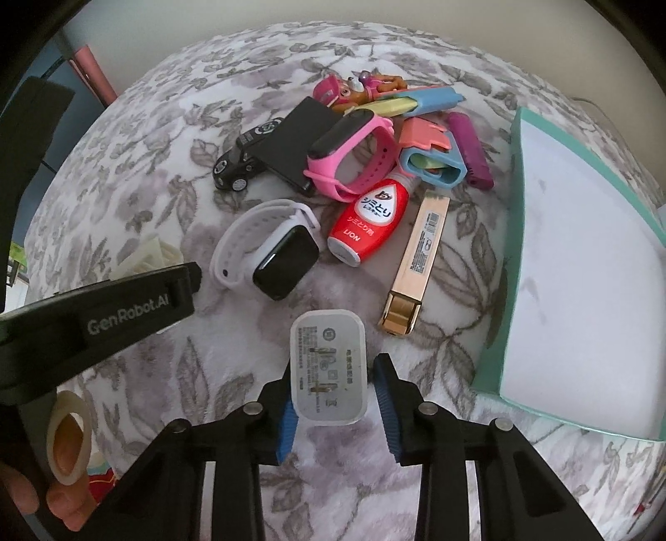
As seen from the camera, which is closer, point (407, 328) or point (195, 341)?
point (407, 328)

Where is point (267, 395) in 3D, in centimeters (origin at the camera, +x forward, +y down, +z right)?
(8.5, 3.7, -2.5)

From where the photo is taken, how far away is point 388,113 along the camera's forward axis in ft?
0.432

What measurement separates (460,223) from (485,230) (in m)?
0.019

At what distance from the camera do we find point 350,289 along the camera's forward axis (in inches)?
5.39

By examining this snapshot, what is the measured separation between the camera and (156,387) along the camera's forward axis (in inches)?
5.10

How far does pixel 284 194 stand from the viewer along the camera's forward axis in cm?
15.7

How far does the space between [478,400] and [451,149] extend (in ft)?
0.468

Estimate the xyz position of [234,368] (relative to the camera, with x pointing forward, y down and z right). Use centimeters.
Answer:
(13.0, 4.2, -5.7)

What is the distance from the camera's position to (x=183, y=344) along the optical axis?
0.446 feet

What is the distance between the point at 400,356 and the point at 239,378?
0.287 ft

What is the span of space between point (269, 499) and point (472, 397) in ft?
0.416

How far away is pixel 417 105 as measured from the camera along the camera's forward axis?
134 millimetres

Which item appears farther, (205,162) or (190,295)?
(205,162)

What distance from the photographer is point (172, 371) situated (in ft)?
0.433

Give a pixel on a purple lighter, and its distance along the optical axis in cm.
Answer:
(470, 150), 14.8 cm

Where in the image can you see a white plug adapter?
[329,368]

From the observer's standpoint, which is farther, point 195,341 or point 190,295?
point 195,341

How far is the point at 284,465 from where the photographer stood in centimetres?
11.4
